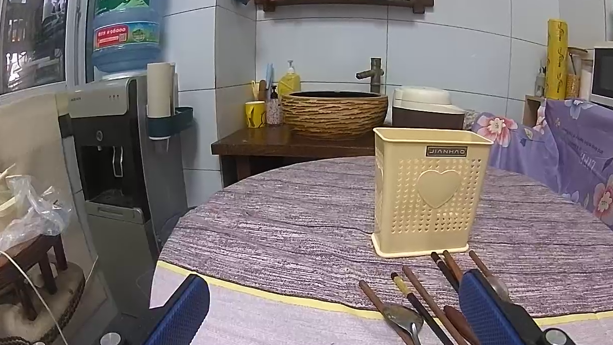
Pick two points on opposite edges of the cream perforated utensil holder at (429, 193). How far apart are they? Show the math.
Real size ≈ 16.4 cm
Opposite edges: (430, 251), (432, 129)
Size in pixels = √((432 − 430)² + (251 − 129)²) = 122 px
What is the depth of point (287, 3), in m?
1.166
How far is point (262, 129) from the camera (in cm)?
119.0
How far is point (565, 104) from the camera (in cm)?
91.1
